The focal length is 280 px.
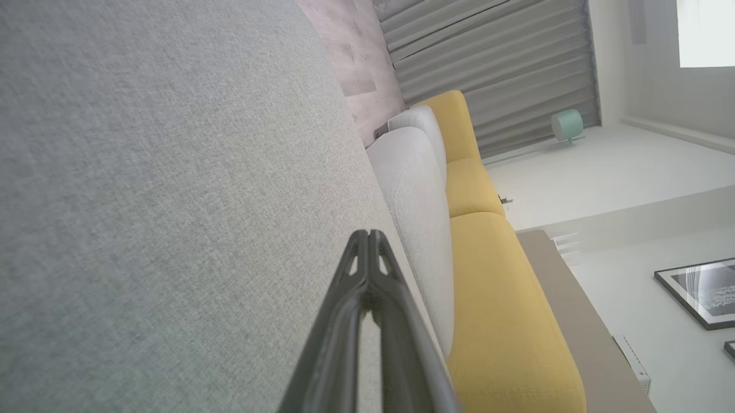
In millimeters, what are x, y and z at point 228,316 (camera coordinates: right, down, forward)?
(-69, 50, 139)

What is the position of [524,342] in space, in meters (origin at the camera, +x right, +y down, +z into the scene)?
(0.481, 0.380, 0.839)

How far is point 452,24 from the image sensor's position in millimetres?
3080

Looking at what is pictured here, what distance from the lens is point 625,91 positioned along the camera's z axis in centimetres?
287.0

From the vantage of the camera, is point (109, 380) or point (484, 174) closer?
point (109, 380)

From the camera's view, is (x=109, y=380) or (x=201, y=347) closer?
(x=109, y=380)

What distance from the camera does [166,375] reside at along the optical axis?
0.363ft

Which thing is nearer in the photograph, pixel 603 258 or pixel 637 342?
pixel 637 342

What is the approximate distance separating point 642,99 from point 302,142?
389.0cm

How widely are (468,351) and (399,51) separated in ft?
11.26

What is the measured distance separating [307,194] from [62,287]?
0.500ft

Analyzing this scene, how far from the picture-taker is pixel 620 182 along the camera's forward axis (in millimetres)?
1972

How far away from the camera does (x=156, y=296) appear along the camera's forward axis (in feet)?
0.37

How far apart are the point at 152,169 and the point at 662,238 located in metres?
2.53

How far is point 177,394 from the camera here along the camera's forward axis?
11.2 cm

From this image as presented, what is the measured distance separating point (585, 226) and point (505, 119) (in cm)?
206.9

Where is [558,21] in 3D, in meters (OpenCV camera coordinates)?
(2.037, -2.101, 2.858)

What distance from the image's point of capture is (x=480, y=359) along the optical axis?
0.83 metres

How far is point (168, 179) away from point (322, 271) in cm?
12.3

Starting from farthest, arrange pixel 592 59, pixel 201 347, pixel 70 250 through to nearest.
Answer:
pixel 592 59 → pixel 201 347 → pixel 70 250

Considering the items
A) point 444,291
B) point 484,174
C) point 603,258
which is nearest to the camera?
point 444,291

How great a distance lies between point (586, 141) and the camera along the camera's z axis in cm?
291.1

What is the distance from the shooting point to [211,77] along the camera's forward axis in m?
0.17
